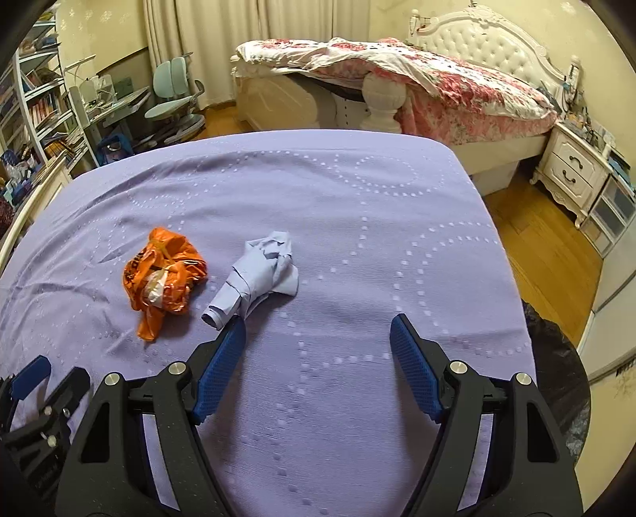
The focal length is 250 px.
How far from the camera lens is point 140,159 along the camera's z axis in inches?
10.99

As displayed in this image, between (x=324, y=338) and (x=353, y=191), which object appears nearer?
(x=324, y=338)

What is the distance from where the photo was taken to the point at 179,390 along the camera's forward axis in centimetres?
6.2

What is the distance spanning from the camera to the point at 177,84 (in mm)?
1480

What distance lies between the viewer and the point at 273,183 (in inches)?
7.89

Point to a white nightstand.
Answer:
(572, 171)

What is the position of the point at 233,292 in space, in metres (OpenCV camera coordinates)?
(-0.039, 0.016, 0.108)

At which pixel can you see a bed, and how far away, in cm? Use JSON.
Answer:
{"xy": [437, 80], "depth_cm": 43.6}

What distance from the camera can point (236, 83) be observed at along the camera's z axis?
1492 mm

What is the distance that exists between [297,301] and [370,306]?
0.039m

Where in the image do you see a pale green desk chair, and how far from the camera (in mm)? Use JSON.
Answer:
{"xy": [175, 99], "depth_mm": 1601}

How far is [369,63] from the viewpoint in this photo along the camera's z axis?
0.340 m

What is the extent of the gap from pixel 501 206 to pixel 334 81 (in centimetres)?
115.3

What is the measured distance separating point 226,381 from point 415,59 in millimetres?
961

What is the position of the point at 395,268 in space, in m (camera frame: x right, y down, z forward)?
(0.045, 0.007, 0.139)

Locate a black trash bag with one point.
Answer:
[556, 358]

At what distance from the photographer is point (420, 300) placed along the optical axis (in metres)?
0.125

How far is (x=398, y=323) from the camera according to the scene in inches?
4.15

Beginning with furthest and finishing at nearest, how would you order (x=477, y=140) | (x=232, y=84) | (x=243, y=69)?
1. (x=232, y=84)
2. (x=243, y=69)
3. (x=477, y=140)

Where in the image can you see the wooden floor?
[541,254]

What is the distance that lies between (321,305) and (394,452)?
0.276 feet

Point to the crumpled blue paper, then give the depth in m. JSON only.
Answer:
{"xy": [258, 275], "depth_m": 0.118}

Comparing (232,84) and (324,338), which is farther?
(232,84)
